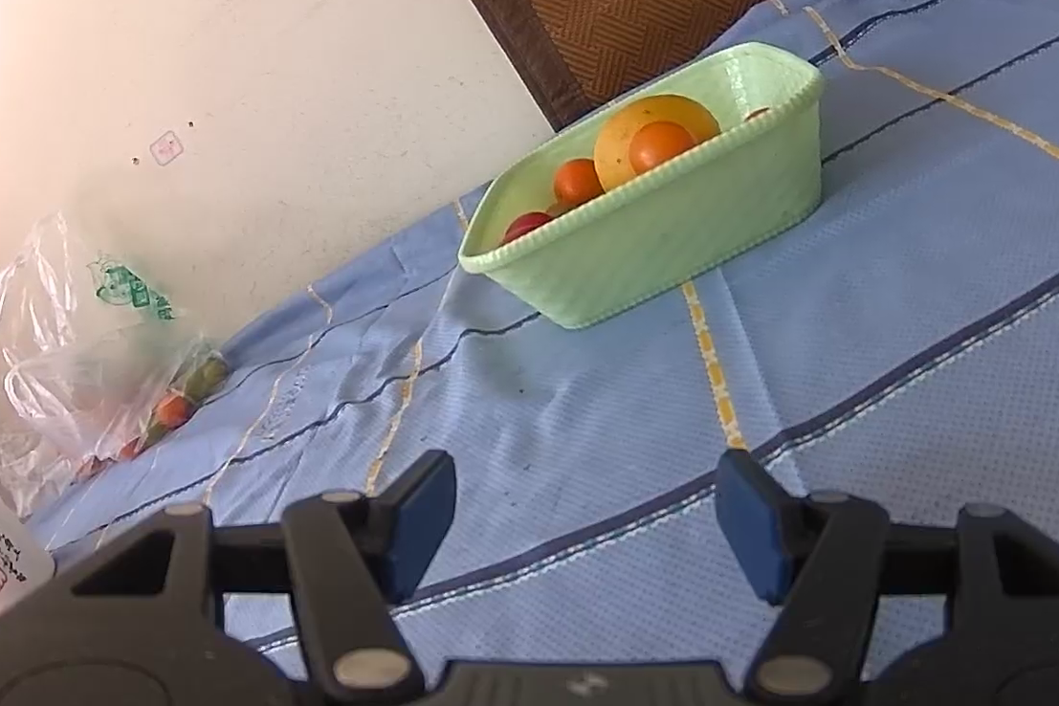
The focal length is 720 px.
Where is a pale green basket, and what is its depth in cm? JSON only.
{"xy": [739, 189], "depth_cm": 27.2}
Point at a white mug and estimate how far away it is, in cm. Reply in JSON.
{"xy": [5, 565], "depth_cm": 38.3}
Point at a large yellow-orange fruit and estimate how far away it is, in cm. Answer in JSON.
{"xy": [610, 155], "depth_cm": 32.8}
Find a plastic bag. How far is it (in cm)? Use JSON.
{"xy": [96, 366], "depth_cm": 55.6}
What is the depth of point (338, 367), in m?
0.452
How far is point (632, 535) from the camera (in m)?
0.195
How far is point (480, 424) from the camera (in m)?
0.283
